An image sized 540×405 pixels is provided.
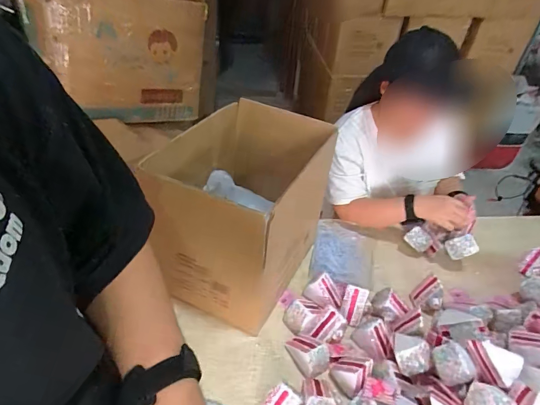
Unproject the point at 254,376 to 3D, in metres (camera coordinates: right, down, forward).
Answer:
(-0.032, 0.349, 0.739)

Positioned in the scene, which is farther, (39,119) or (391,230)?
(391,230)

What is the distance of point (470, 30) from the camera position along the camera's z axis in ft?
6.32

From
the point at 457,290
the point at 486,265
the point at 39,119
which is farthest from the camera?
the point at 486,265

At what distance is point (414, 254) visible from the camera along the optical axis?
1011 millimetres

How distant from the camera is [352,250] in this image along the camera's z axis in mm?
985

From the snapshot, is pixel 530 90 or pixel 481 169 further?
pixel 481 169

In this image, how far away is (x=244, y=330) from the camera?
80.2 centimetres

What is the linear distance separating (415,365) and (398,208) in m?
0.43

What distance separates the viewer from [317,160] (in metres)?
0.76

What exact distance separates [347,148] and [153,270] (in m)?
0.73

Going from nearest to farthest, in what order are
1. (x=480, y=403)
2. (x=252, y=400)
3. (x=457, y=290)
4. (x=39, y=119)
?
(x=39, y=119) → (x=480, y=403) → (x=252, y=400) → (x=457, y=290)

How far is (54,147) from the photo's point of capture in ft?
0.91

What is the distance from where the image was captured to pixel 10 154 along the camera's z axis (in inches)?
10.18

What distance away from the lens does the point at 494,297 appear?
91.2 centimetres

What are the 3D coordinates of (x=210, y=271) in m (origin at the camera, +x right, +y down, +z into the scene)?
(-0.117, 0.137, 0.730)

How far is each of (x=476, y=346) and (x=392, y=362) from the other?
156 mm

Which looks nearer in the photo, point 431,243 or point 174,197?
point 174,197

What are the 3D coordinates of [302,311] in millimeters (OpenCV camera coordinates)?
(70, 234, 793)

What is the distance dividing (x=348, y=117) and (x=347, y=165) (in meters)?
0.15

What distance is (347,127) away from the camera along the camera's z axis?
1.07m

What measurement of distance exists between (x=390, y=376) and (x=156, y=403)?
550 mm

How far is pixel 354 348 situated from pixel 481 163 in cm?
222.8
